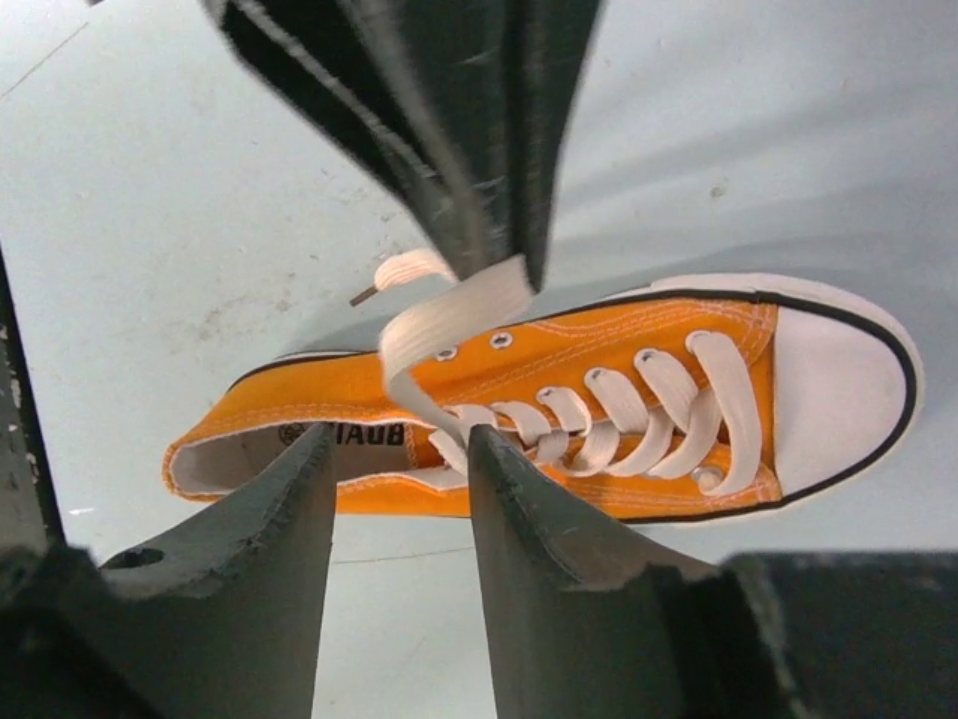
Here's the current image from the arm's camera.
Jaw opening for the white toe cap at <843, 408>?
38mm
